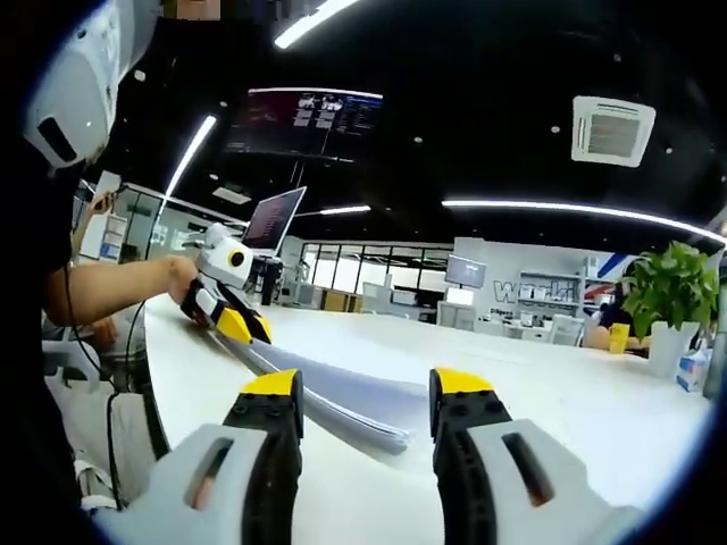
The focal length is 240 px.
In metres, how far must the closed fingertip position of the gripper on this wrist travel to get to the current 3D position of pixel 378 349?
0.340

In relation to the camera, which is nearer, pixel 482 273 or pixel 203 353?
pixel 203 353

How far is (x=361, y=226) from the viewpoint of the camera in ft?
18.698

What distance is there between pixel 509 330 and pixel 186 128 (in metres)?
5.248

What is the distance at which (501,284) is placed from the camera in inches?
185.58

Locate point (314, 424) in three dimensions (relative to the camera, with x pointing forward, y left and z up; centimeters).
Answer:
(14.8, 3.7, -11.5)

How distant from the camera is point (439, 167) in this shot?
118.77 inches

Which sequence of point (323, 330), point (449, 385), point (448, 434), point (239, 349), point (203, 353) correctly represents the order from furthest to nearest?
point (323, 330) → point (239, 349) → point (203, 353) → point (449, 385) → point (448, 434)

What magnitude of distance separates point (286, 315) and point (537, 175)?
11.156 feet

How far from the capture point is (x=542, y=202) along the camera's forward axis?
2.819 metres

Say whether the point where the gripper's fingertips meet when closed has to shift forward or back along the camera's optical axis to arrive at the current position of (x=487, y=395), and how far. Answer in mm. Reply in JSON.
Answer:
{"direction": "back", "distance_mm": 55}

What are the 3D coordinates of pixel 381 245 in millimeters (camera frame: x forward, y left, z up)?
(5598, -388, 552)

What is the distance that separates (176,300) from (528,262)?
18.669ft

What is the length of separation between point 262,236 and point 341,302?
506.9 centimetres

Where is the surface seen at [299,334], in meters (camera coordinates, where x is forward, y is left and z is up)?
(0.449, 0.129, -0.129)

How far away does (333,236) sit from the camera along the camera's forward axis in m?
5.839

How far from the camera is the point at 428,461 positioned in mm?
116

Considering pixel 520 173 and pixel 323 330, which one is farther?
pixel 520 173

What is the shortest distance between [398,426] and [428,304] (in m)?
5.273

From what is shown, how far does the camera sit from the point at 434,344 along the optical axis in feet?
1.967

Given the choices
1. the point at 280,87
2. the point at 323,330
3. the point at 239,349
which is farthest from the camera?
the point at 280,87

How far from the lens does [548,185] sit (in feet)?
8.267

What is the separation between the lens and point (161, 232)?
4.354 meters

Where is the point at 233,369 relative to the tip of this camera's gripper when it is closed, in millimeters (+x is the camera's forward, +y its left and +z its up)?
(76, 146, -48)

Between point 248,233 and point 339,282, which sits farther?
point 339,282

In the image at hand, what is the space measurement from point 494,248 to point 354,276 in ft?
11.001

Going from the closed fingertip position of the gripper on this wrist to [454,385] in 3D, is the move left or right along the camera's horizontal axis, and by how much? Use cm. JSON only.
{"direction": "right", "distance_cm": 2.5}
